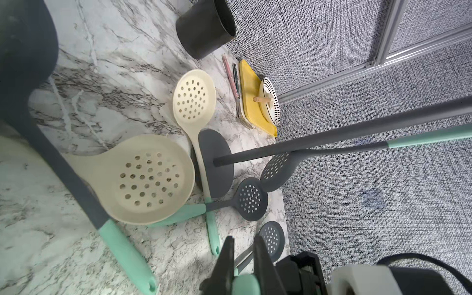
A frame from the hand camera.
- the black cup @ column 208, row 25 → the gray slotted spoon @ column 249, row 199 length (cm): 36.4
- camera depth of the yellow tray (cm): 61.4
